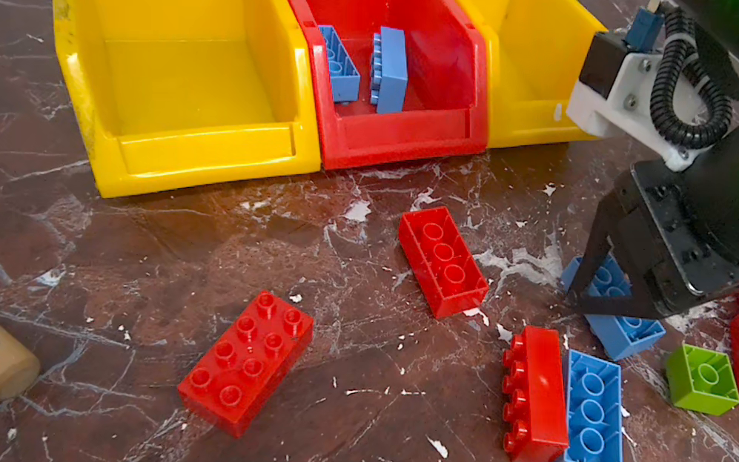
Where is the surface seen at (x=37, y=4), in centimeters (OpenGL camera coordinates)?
(-24.1, 15.2, -43.4)

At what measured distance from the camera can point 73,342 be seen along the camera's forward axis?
26.2cm

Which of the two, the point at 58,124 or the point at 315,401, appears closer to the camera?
the point at 315,401

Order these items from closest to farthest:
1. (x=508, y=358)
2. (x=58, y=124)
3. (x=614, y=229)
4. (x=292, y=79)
(x=614, y=229)
(x=508, y=358)
(x=292, y=79)
(x=58, y=124)

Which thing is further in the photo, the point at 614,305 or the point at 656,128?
the point at 614,305

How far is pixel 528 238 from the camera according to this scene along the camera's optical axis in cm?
35.2

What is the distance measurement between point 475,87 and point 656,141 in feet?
0.46

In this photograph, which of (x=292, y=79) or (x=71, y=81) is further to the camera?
(x=292, y=79)

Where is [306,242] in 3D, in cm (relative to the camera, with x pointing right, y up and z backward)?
(-3.7, -0.9, -32.3)

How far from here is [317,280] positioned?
305 millimetres

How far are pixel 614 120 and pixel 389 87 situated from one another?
6.92 inches

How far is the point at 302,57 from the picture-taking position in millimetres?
313

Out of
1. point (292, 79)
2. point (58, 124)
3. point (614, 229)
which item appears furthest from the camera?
point (58, 124)

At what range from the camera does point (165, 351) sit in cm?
26.5

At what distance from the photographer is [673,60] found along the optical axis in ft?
0.74

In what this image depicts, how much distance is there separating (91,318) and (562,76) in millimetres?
388

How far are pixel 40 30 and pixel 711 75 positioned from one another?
43.7 cm

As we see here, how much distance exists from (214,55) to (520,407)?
33.7 cm

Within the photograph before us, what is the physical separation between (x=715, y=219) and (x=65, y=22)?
32.9cm

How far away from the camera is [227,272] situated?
30.0 centimetres

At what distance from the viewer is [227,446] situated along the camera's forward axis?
0.24m

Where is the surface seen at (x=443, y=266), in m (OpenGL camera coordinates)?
(0.046, -0.021, -0.299)

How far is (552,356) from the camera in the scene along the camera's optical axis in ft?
0.83
